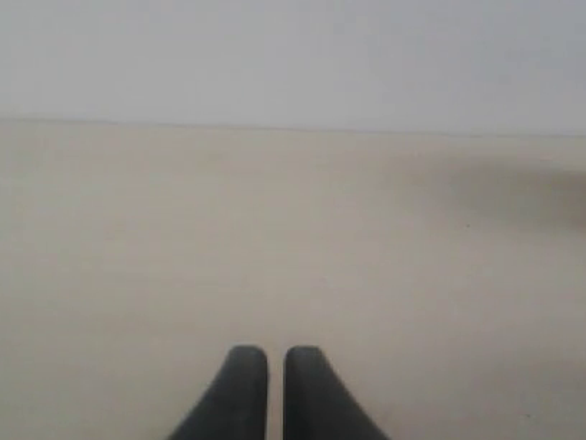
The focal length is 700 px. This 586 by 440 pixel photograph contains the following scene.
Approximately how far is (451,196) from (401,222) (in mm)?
64

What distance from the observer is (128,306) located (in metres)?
0.452

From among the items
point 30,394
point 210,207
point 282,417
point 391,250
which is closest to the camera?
point 282,417

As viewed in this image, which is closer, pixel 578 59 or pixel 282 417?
pixel 282 417

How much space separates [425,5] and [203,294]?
0.339 meters

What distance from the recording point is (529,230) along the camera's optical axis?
0.545 m

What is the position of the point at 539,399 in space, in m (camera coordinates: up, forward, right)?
(-0.099, 0.392, 0.136)

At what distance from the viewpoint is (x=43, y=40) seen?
657mm

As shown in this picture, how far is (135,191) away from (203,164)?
72 millimetres

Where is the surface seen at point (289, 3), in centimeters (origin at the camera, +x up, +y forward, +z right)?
(19.2, 63.2, -0.3)

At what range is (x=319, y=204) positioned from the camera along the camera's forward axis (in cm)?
57.2

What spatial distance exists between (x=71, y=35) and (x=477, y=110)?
387 millimetres

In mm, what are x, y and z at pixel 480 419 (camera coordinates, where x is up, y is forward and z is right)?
(-106, 378, 100)

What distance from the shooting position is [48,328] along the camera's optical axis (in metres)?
0.432

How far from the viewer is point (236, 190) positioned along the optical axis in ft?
1.929

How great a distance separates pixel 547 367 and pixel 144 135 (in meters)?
0.427

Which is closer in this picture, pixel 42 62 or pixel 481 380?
pixel 481 380

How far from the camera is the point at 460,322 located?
1.464 ft

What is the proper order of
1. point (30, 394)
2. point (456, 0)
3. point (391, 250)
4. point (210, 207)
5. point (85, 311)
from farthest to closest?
1. point (456, 0)
2. point (210, 207)
3. point (391, 250)
4. point (85, 311)
5. point (30, 394)

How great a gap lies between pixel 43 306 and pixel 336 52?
0.355 metres

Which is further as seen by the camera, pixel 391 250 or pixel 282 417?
pixel 391 250

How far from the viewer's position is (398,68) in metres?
0.663

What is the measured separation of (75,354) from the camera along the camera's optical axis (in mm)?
412
